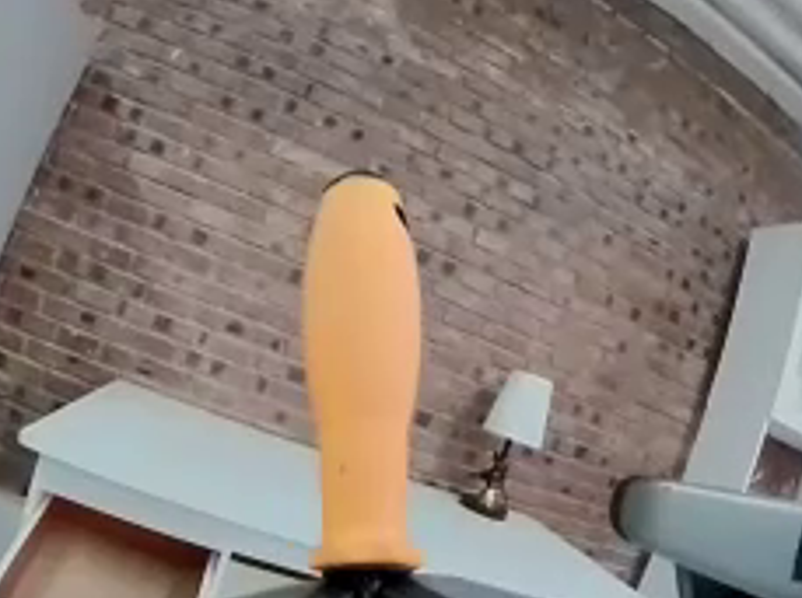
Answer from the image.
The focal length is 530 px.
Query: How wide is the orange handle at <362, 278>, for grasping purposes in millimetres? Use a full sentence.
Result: A gripper closing on the orange handle at <362, 278> needs an opening of about 24 millimetres.
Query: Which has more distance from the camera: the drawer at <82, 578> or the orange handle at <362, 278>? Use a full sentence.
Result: Comparing the drawer at <82, 578> and the orange handle at <362, 278>, the more distant object is the drawer.
